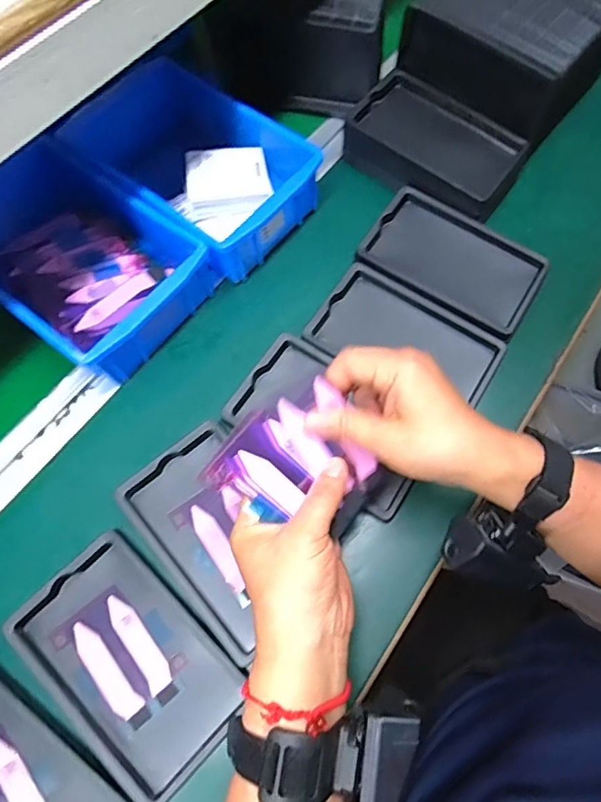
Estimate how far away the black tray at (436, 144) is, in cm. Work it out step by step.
Endpoints: (356, 106), (507, 193)
Actual size ≈ 17.1 cm
Apparent size = √((507 − 356)² + (193 − 106)²) = 174 px
Focal length ≈ 500 px
Distance = focal length × actual size ÷ apparent size = 500 × 17.1 ÷ 174 = 49.1 cm
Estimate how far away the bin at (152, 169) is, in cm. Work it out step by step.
Endpoints: (112, 86), (295, 227)
Actual size ≈ 21.4 cm
Apparent size = √((295 − 112)² + (227 − 86)²) = 231 px
Distance = focal length × actual size ÷ apparent size = 500 × 21.4 ÷ 231 = 46.3 cm
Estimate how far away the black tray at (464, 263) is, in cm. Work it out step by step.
Endpoints: (379, 220), (530, 302)
Actual size ≈ 16.1 cm
Apparent size = √((530 − 379)² + (302 − 220)²) = 172 px
Distance = focal length × actual size ÷ apparent size = 500 × 16.1 ÷ 172 = 46.8 cm
